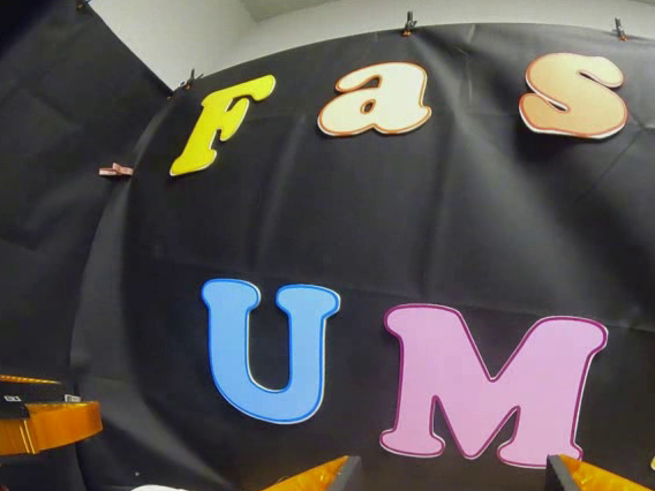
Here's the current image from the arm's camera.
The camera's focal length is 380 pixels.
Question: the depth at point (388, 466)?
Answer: 560 millimeters

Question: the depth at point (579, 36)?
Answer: 595 millimeters

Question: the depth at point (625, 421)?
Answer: 380 millimeters

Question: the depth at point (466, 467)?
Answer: 493 millimeters

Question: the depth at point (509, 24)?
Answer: 703 millimeters

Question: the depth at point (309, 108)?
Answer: 785 millimeters

